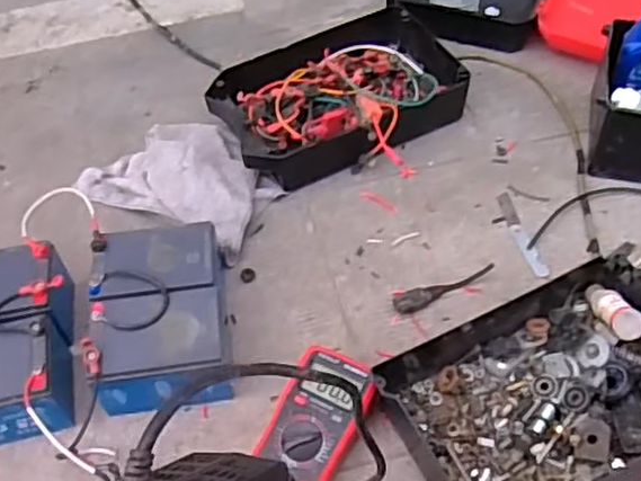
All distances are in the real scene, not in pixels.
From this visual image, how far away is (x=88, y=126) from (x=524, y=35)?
0.742 metres

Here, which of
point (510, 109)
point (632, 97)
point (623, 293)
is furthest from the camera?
point (510, 109)

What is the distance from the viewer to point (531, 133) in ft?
3.571

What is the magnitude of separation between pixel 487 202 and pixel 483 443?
1.177 ft

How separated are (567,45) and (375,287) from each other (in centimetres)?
54.6

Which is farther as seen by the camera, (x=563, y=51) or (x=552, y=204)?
(x=563, y=51)

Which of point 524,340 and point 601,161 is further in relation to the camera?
point 601,161

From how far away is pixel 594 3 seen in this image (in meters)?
1.269

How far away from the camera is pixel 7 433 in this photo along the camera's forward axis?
0.810 metres

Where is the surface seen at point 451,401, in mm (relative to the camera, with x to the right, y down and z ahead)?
(147, 182, 820)

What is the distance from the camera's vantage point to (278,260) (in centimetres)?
96.7

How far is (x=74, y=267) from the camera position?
967mm

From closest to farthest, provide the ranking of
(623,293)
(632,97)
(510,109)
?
(623,293)
(632,97)
(510,109)

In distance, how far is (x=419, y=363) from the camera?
33.49 inches

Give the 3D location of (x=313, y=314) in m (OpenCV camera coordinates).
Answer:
(-0.009, 0.094, 0.915)

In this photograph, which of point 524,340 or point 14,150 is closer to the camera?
point 524,340

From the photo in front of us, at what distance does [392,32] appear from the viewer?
3.933ft

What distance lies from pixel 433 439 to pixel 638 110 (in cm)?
49.7

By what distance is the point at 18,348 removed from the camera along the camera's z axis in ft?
2.596

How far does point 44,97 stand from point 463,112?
2.301 ft

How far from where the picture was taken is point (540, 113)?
3.671 feet

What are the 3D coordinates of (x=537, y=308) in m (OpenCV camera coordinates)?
(0.259, 0.080, 0.866)

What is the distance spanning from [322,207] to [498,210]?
24.4cm
